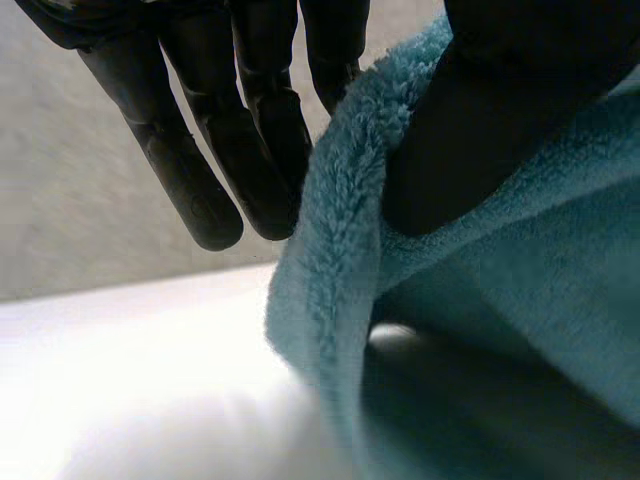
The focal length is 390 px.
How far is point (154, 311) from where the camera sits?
48.9cm

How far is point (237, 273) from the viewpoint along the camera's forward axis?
64.3 cm

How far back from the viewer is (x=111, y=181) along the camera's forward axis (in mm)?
569

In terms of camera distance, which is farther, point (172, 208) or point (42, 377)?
point (172, 208)

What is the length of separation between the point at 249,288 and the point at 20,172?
0.342 metres

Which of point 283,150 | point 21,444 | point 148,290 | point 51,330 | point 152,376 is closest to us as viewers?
point 283,150

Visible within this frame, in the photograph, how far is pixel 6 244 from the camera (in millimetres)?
525

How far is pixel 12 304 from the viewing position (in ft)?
1.748

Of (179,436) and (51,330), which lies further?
(51,330)

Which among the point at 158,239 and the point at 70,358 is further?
the point at 158,239

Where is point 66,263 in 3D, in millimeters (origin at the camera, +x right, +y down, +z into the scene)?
(-365, 29, 559)

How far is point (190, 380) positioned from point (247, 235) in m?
0.367

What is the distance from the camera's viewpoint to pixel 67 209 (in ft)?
1.803

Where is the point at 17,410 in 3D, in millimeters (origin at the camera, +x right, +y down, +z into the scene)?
(-231, 128, 297)

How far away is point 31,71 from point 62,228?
20.8 centimetres

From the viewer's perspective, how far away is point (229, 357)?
0.368 metres

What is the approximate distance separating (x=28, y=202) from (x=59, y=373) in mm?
297

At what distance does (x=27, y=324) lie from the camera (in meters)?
0.460

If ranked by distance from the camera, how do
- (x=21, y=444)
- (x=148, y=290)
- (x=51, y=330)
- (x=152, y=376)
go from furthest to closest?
1. (x=148, y=290)
2. (x=51, y=330)
3. (x=152, y=376)
4. (x=21, y=444)

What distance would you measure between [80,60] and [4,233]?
25.5 centimetres

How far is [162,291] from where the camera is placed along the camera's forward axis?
0.569 meters

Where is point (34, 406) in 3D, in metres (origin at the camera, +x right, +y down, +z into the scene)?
(-0.222, 0.127, 0.302)

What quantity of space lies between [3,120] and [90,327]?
30.0cm
